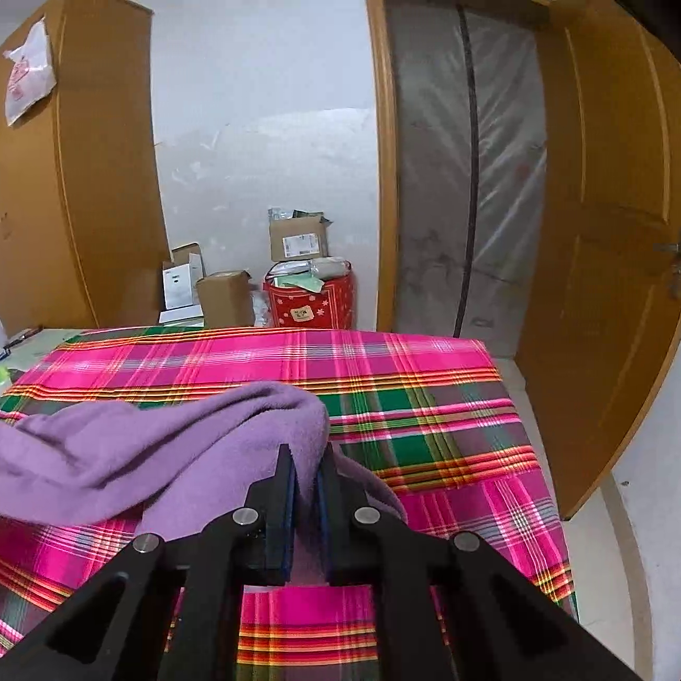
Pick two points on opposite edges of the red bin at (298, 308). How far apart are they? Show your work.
True size ≈ 30.7 cm
Opposite edges: (270, 306), (353, 299)
Size in pixels = sqrt((353 - 270)^2 + (306 - 299)^2) = 83 px
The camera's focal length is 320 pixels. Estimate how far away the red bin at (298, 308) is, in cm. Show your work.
Depth = focal length * true size / size in pixels = 320 * 30.7 / 83 = 118.4 cm
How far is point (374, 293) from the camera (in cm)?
129.3
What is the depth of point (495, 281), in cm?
140.6
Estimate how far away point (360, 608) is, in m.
0.168
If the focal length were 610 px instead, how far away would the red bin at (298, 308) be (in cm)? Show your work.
Depth = focal length * true size / size in pixels = 610 * 30.7 / 83 = 225.6 cm
